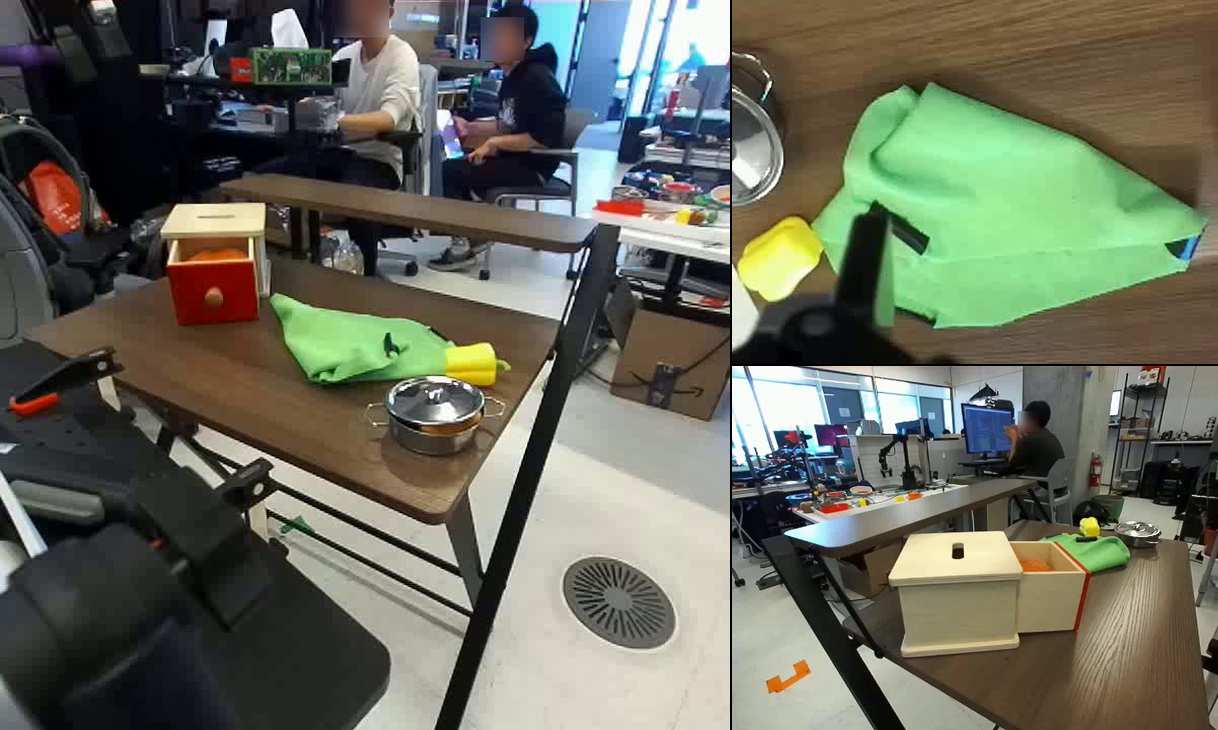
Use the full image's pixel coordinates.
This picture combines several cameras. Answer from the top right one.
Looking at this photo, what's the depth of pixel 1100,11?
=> 46.1 cm
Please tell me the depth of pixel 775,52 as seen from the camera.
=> 52.2 cm
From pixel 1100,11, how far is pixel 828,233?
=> 25.3 cm
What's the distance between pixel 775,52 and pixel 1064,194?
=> 21.0 cm
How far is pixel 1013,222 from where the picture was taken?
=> 52.6 cm
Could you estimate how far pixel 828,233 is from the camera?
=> 57.7 cm
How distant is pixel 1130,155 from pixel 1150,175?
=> 1.9 cm
